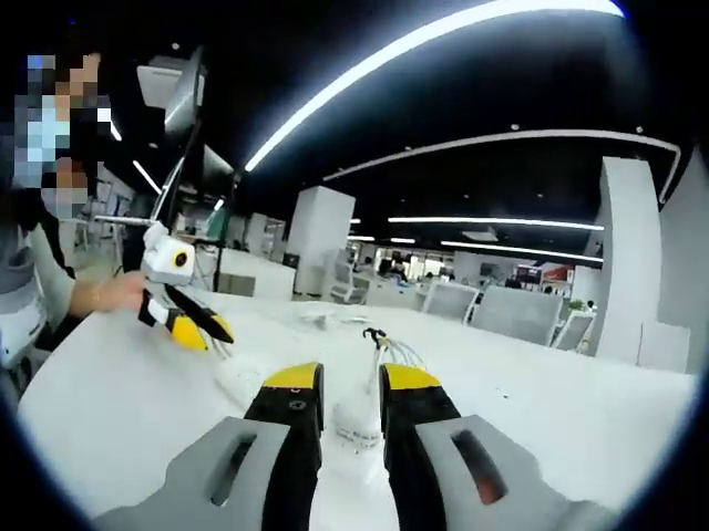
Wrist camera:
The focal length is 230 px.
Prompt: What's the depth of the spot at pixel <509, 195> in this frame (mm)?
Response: 3232

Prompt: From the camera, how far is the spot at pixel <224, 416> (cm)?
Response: 16

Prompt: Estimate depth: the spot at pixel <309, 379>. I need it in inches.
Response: 4

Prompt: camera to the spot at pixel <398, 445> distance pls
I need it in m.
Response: 0.06

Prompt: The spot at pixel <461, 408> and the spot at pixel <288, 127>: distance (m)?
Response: 3.36

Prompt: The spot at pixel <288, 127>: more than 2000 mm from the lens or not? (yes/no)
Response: yes

